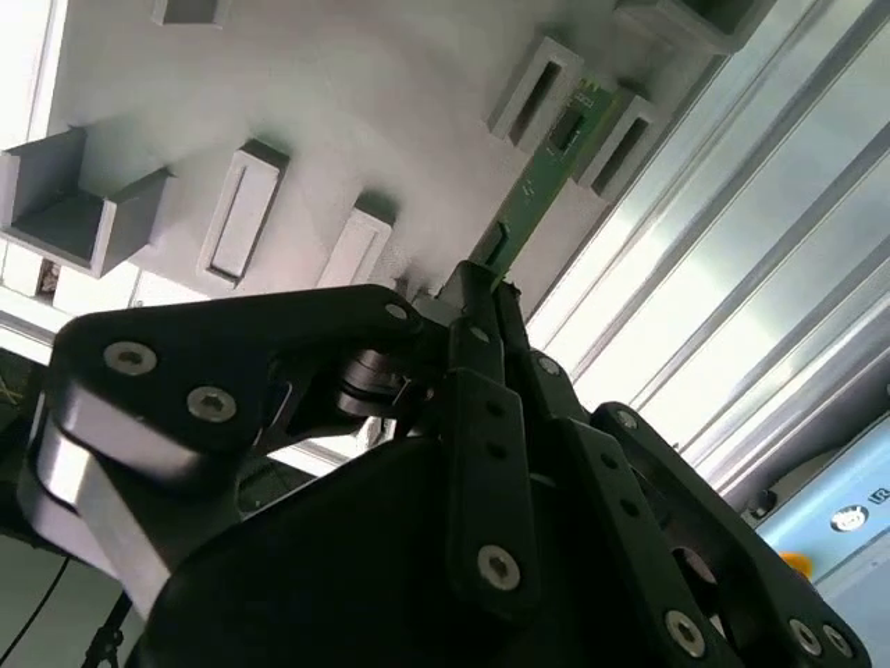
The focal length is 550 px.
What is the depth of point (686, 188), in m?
0.228
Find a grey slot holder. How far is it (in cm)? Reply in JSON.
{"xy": [257, 166], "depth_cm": 20.7}
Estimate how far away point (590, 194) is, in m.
0.222
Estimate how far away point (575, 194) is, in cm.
22.2
